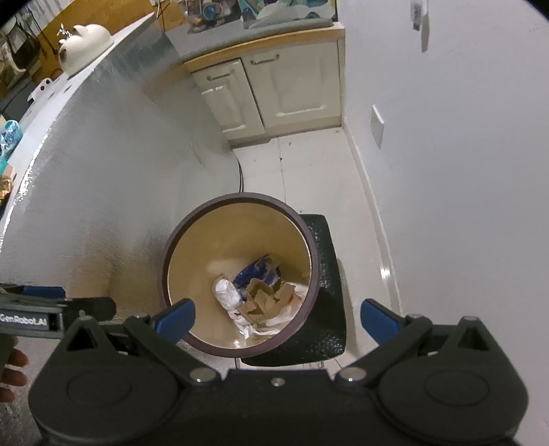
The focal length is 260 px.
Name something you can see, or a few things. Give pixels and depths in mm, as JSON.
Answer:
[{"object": "round bin", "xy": [206, 254], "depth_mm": 472}, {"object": "blue wrapper", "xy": [255, 271], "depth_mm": 585}, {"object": "black mat", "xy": [329, 301], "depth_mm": 571}]

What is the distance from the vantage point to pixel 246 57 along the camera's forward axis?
718 millimetres

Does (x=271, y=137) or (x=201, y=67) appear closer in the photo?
(x=201, y=67)

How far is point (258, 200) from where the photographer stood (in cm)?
39.1

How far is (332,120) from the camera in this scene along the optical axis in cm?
105.1

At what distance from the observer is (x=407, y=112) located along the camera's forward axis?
1.401ft

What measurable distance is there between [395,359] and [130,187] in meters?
0.489

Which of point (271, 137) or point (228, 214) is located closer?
point (228, 214)

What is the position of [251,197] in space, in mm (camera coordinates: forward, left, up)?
(393, 45, 64)

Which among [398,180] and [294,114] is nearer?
[398,180]

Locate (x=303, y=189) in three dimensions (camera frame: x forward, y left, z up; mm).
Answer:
(994, -91, 190)

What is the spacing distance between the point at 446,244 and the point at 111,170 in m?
0.607

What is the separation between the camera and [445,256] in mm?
394

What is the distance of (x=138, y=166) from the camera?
1.449 feet

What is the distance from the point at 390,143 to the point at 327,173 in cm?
44.1

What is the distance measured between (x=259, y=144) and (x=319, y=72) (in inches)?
17.60

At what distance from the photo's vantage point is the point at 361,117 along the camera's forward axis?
76.6 centimetres

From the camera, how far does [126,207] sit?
1.312 feet
